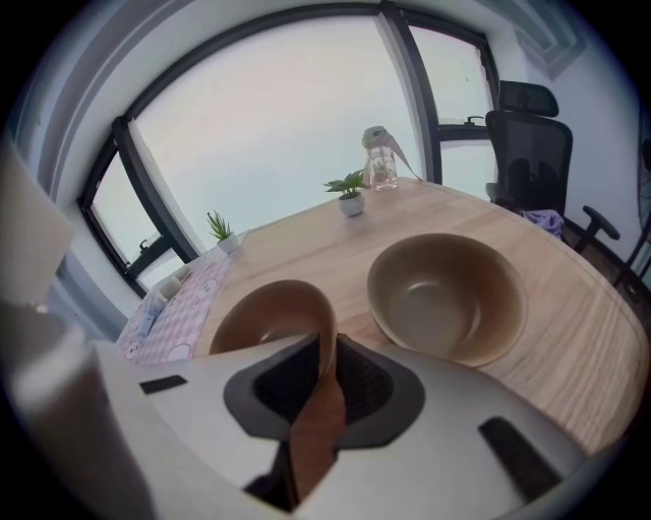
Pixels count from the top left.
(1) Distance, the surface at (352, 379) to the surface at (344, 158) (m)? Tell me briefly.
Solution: Approximately 0.908m.
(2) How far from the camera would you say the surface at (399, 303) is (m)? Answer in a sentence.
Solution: The depth is 0.133m.
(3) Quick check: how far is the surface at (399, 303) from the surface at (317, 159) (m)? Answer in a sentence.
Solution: It comes to 0.830m.
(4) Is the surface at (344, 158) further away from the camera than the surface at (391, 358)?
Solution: Yes
